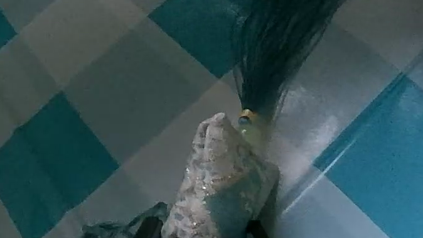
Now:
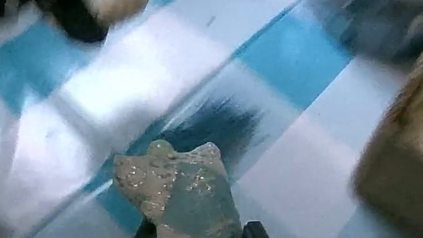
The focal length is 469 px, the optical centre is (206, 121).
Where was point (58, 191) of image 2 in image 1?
out of view
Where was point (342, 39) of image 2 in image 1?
out of view
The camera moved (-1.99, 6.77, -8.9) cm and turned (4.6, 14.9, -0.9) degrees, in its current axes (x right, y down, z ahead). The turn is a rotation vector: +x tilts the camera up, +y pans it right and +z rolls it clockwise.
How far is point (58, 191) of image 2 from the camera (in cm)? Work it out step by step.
Match in image 1: out of view, so can't triangulate
Depth ≈ 22.7 cm
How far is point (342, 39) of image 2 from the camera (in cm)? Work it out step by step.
Match in image 1: out of view, so can't triangulate
Depth ≈ 26.8 cm
